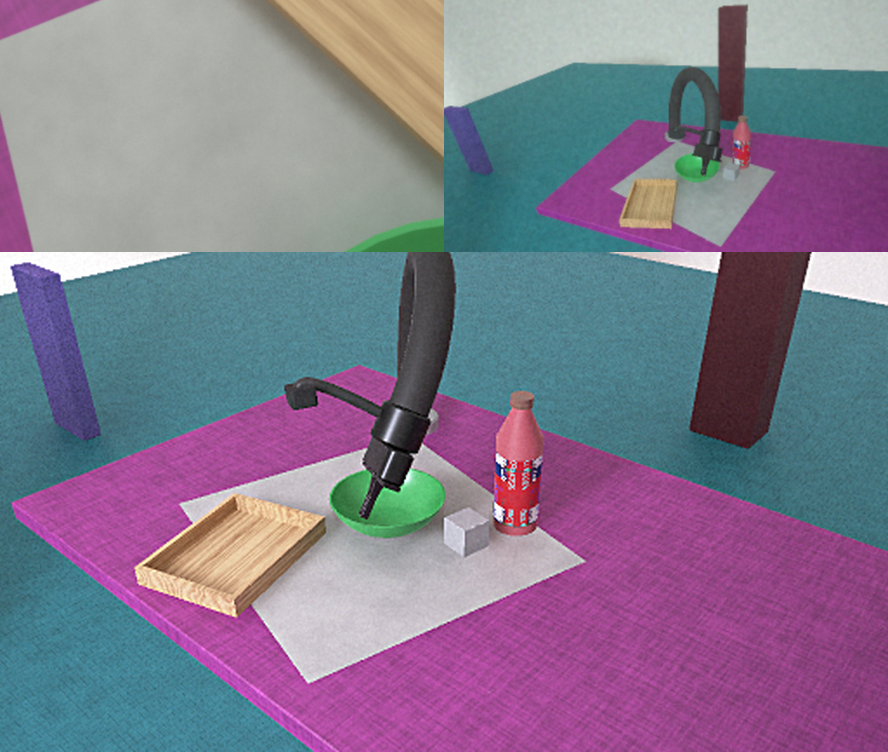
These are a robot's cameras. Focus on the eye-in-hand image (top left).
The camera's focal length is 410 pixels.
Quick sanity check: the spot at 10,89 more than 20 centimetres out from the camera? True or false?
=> True.
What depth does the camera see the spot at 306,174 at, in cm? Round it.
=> 21 centimetres.
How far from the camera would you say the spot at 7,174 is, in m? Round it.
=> 0.27 metres.
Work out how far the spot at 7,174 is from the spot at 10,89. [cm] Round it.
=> 5 centimetres.
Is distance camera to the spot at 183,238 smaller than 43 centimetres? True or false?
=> True.
